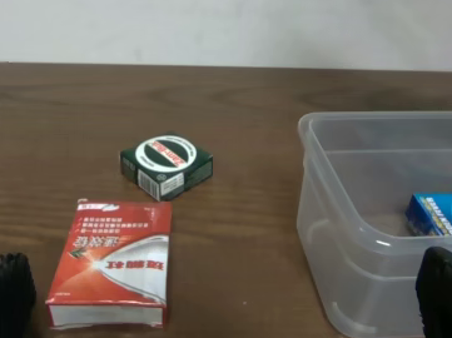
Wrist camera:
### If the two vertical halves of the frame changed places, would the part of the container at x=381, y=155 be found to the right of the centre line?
no

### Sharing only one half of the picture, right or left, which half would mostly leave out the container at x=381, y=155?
left

